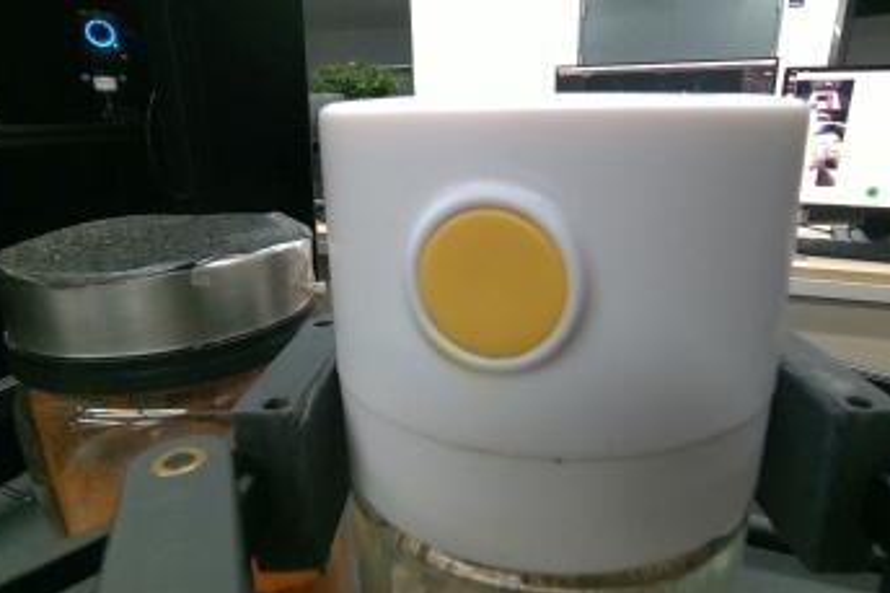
Estimate the yellow button's real width, not how big it looks in the image.
Answer: I'd put it at 0.6 inches.
